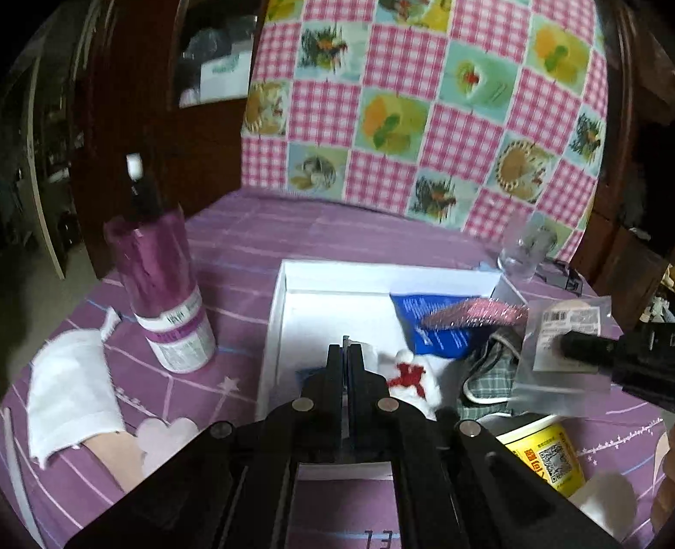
dist the pink checked cushion at column 422, row 102 to pixel column 512, row 445?
A. 461 mm
B. 735 mm
C. 1172 mm
D. 1869 mm
Answer: A
Pick the nearer of the white label at column 565, row 335 and the pink checked cushion at column 422, row 102.
A. the pink checked cushion
B. the white label
Answer: B
Compute the depth of the purple bottle at column 164, row 291 in camera coordinates.
A. 570 mm
B. 283 mm
C. 140 mm
Answer: C
Find the distance between the white label at column 565, row 335 and the purple bottle at column 164, row 291.
A. 837 mm
B. 472 mm
C. 150 mm
D. 266 mm
Answer: D
Estimate the distance that separates pixel column 518, row 171 and the blue packet at column 440, row 343.
A. 370 mm
B. 137 mm
C. 225 mm
Answer: A
